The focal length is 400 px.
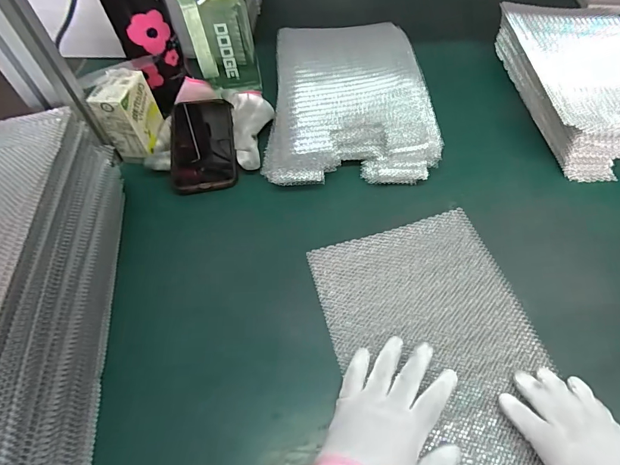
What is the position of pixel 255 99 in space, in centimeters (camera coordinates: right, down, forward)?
(-7.4, -19.2, 57.0)

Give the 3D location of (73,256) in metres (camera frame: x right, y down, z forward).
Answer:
(-0.214, 0.020, 0.405)

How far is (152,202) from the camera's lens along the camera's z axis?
0.522 metres

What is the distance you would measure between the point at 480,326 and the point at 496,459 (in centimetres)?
12.0

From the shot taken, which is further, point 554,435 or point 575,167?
point 575,167

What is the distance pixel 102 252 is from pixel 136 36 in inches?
11.07

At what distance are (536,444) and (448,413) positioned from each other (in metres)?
0.077

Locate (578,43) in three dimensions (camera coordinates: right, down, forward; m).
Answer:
(0.433, -0.304, 0.563)

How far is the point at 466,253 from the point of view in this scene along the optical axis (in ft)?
1.472

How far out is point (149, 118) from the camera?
0.553 meters

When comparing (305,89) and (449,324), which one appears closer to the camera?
(449,324)

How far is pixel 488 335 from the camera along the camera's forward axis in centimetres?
40.3

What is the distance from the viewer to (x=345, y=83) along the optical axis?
55.0 centimetres

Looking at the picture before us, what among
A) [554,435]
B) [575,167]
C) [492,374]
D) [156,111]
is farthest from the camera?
[156,111]

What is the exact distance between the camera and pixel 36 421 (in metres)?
0.333

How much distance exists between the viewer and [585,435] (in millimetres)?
315

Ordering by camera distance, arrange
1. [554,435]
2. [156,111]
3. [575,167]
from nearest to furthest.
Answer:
[554,435] → [575,167] → [156,111]

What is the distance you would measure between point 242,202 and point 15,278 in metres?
0.232

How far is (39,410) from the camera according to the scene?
337mm

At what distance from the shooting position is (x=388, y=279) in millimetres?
446

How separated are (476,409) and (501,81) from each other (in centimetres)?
53.4

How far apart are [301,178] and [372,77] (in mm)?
189

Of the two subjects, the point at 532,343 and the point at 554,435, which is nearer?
the point at 554,435
